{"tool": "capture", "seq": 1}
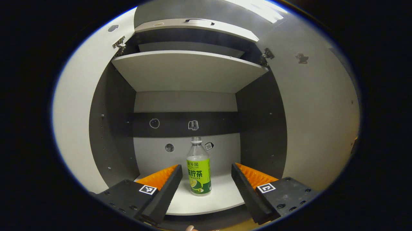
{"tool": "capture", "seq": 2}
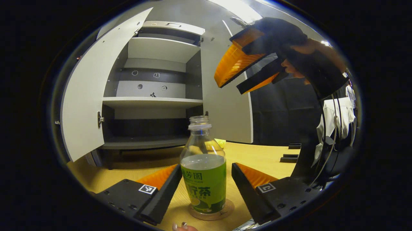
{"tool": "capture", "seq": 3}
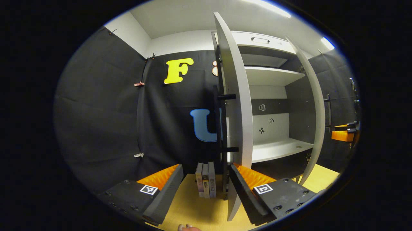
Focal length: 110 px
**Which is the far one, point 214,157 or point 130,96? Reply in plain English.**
In terms of distance to the camera, between point 214,157 and point 130,96 the larger belongs to point 214,157.

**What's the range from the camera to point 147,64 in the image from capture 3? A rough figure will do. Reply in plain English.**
The camera is separated from point 147,64 in the image from capture 3 by 83 centimeters.

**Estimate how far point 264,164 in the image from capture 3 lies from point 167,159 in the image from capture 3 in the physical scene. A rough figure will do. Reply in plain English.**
The 3D distance between point 167,159 in the image from capture 3 and point 264,164 in the image from capture 3 comes to 83 centimeters.

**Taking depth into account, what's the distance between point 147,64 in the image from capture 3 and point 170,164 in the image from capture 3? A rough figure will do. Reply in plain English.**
Measured in 3D, the distance from point 147,64 in the image from capture 3 to point 170,164 in the image from capture 3 is 118 centimeters.

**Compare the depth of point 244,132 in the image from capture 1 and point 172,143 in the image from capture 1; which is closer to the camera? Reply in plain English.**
From the camera's viewpoint, the closer of point 244,132 in the image from capture 1 and point 172,143 in the image from capture 1 is point 172,143 in the image from capture 1.

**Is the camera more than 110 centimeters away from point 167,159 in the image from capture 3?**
No

